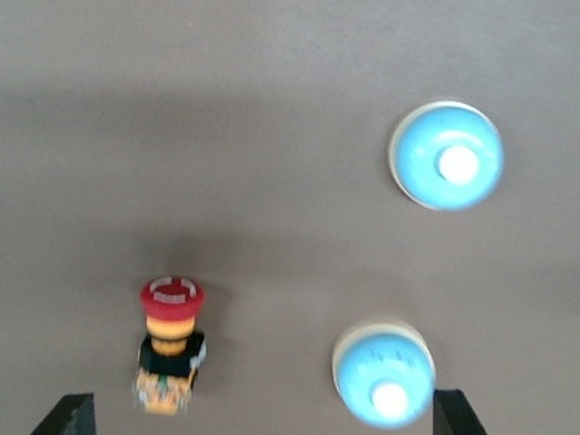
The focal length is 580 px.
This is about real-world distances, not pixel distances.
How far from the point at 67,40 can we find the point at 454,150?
23.1 centimetres

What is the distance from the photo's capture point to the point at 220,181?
35.1 cm

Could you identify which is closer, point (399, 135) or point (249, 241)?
point (399, 135)

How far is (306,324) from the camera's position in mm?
373

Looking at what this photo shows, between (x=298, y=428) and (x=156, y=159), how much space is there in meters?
0.20

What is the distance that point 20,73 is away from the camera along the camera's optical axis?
339mm

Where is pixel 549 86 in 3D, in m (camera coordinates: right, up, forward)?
(0.152, 0.077, 0.329)

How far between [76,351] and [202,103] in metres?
0.18

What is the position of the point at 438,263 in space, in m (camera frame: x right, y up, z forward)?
(0.093, -0.029, 0.359)

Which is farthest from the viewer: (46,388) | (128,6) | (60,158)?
(46,388)

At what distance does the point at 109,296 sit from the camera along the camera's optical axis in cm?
37.2

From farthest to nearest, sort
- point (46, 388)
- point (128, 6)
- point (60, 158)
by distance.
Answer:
point (46, 388) → point (60, 158) → point (128, 6)

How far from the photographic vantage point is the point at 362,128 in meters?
0.34

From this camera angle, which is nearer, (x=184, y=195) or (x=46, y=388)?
(x=184, y=195)

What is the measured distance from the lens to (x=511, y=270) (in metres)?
0.36

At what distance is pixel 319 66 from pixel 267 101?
0.121 ft

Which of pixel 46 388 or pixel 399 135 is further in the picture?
pixel 46 388

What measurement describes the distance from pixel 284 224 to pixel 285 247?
1.4 centimetres

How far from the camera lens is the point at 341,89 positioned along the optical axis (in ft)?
1.10

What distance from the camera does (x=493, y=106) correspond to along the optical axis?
33.4cm

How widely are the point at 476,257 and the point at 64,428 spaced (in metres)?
0.28

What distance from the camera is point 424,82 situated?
332 millimetres

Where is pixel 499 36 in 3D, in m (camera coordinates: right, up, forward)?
(0.121, 0.104, 0.324)
